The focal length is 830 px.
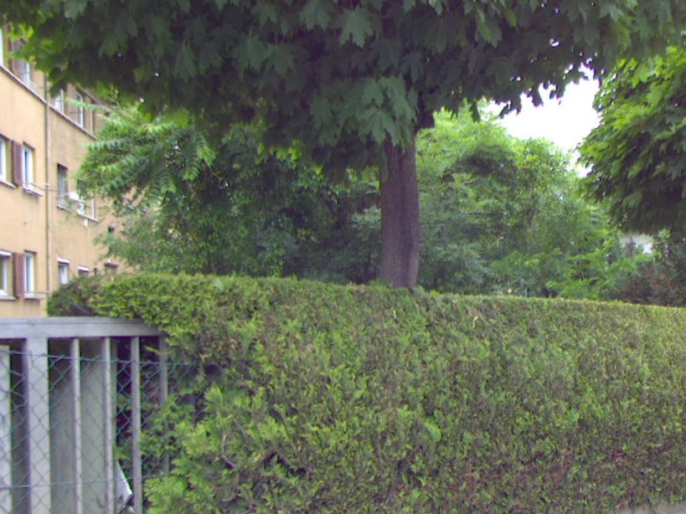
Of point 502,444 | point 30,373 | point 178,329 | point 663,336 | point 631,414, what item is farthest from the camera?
point 663,336

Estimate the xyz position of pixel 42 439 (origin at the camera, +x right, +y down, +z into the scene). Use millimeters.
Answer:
(-1196, 698, 3257)

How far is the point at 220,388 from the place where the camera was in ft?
12.1

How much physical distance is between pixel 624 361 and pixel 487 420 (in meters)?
1.54

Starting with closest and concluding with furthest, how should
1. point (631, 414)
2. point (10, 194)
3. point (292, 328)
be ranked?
point (292, 328)
point (631, 414)
point (10, 194)

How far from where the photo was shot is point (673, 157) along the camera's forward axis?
7.06 meters

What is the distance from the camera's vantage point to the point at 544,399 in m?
5.12

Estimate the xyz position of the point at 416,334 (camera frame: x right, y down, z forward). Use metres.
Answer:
(0.40, 0.41, 4.50)

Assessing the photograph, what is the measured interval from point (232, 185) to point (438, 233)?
10.7 ft

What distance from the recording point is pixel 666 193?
302 inches

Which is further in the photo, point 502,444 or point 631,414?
point 631,414

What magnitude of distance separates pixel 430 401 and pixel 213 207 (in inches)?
349

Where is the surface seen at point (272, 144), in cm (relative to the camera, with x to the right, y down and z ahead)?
(-44, -67, 532)

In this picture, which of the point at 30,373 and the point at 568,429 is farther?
the point at 568,429

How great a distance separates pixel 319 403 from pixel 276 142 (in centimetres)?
203

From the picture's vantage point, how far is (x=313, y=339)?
3962 millimetres

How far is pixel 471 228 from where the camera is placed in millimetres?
12928

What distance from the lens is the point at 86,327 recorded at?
3413 millimetres

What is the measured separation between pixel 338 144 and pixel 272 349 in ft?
4.29

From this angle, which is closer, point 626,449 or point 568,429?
point 568,429

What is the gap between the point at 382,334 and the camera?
14.1 feet

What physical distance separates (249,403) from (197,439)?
31 centimetres

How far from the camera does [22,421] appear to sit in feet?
11.0
